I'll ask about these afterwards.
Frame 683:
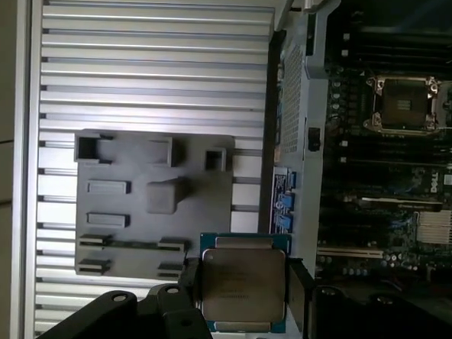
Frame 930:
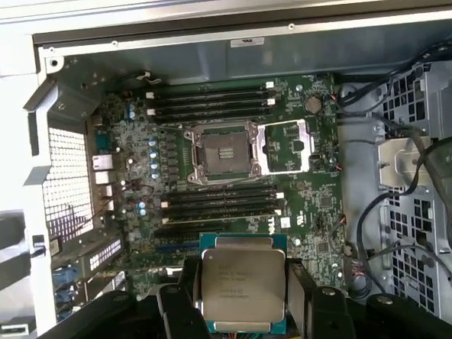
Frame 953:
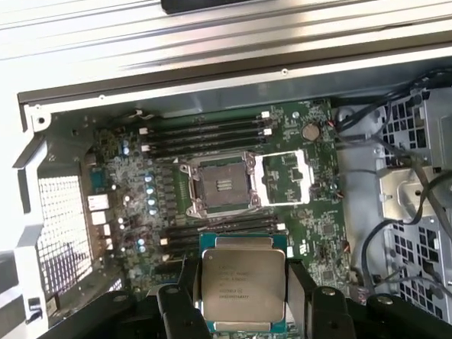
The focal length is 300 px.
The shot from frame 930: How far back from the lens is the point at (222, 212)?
0.385 m.
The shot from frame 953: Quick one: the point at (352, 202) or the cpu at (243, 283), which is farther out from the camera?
The point at (352, 202).
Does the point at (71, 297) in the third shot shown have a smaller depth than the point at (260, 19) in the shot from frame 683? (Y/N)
Y.
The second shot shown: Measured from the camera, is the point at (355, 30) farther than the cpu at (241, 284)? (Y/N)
Y.
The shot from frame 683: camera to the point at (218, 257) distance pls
0.155 m.
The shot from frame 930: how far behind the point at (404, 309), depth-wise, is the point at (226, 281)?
0.054 m.
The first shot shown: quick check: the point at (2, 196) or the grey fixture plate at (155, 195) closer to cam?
The grey fixture plate at (155, 195).
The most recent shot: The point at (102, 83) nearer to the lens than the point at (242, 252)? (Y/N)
N.
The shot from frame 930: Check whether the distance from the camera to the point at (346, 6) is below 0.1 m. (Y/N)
N.
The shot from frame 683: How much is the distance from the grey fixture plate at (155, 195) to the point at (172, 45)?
0.242 m.
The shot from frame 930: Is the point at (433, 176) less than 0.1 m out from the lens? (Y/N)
N.
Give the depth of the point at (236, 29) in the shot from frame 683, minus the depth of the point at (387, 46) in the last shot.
0.194 m.
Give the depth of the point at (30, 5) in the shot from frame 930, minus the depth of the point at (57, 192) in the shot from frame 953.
-0.061 m.
